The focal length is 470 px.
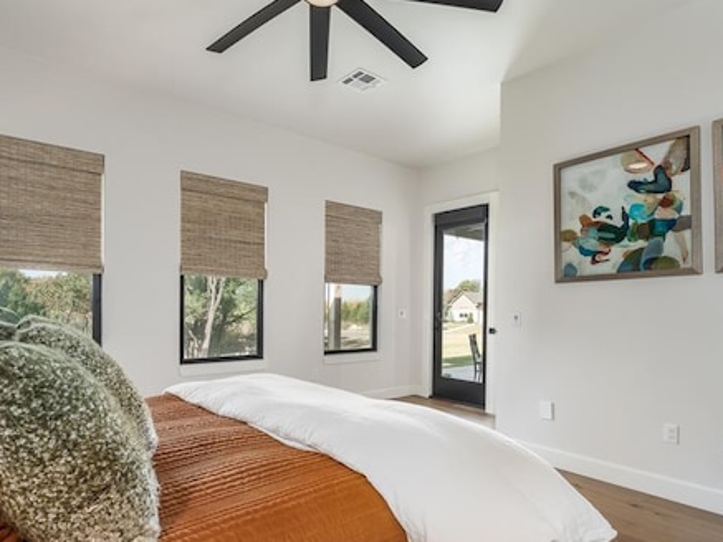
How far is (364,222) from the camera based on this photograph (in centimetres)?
507

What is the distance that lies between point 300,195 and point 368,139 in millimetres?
879

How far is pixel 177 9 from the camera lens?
262cm

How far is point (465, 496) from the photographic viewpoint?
44.2 inches

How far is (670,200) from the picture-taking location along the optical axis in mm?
2702

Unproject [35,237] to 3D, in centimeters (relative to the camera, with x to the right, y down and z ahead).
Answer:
(-213, -21, 304)

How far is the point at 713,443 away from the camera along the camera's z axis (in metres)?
2.46

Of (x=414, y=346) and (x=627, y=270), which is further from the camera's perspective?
(x=414, y=346)

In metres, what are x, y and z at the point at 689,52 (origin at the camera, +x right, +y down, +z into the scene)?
(1.84, -1.22, 2.72)

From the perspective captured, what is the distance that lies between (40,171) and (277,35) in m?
1.78

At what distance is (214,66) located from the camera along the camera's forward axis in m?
3.26

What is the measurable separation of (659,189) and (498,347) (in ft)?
4.82

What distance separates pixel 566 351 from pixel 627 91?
1668 mm

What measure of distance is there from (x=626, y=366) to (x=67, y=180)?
3.83 meters

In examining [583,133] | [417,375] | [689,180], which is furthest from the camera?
[417,375]

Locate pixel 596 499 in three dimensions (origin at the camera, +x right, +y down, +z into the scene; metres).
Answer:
(1.34, 1.31, 2.58)

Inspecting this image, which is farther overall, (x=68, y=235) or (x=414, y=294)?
(x=414, y=294)

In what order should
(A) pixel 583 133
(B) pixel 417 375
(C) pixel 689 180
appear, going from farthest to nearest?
(B) pixel 417 375 → (A) pixel 583 133 → (C) pixel 689 180

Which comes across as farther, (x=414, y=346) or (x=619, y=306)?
(x=414, y=346)

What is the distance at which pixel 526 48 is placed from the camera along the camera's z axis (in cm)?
308

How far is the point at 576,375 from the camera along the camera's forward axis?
3.06 meters

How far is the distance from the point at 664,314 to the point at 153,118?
375cm

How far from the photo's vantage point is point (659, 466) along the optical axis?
2652mm
